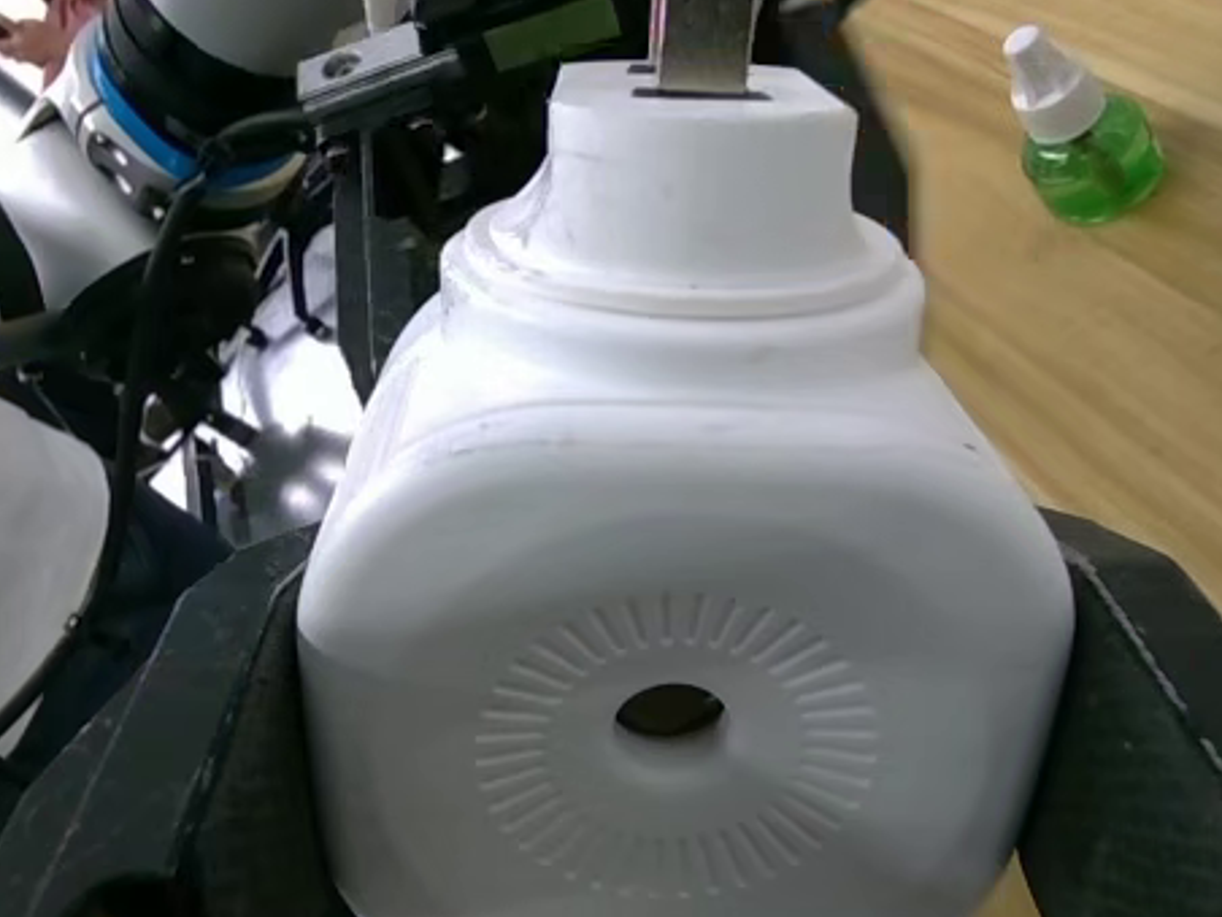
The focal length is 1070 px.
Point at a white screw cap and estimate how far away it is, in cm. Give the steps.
Pixel: (1053, 96)
Edges: (1004, 49), (1087, 131)
Apparent size = √((1087 − 1004)² + (131 − 49)²) = 117 px
Physical size ≈ 4.5 cm
Distance from the camera = focal length × physical size ÷ apparent size = 1070 × 4.5 ÷ 117 = 41.2 cm
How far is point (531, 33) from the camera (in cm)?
15.5
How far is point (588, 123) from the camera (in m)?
0.071
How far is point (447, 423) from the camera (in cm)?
7.0
